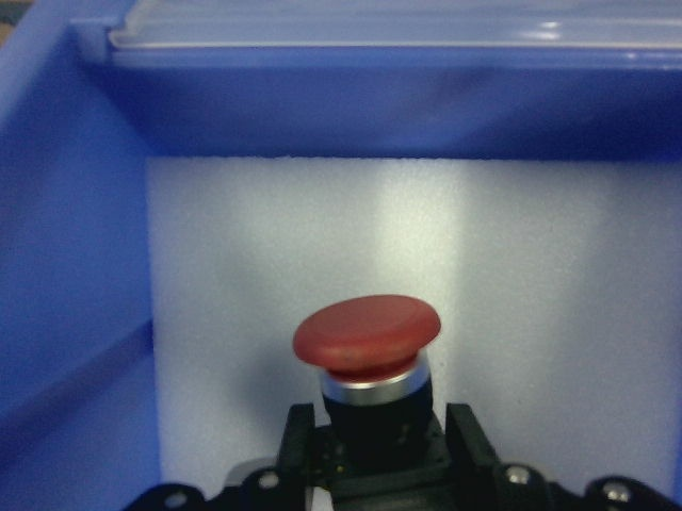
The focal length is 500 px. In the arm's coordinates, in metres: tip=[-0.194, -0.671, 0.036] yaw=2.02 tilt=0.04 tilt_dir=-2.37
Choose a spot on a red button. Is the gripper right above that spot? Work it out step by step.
Red button: pixel (368, 338)
Where the gripper would land: (379, 433)
Error right in the image ≈ -0.004 m
Error up in the image ≈ 0.038 m
Image right, in the arm's axes = (cos(yaw), sin(yaw)) = (cos(2.02), sin(2.02)) = (-0.434, 0.901)
Image up, in the arm's axes = (-sin(yaw), cos(yaw)) = (-0.901, -0.434)
Move = error right * image right + error up * image up = -0.004 * (-0.434, 0.901) + 0.038 * (-0.901, -0.434) = (-0.033, -0.020) m
Target = tip + move = (-0.194, -0.671) + (-0.033, -0.020) = (-0.227, -0.691) m
Distance to move = sqrt((-0.033)^2 + (-0.020)^2) = 0.039 m
Lined up (within 0.02 m)? 0.039 >= 0.02, so no
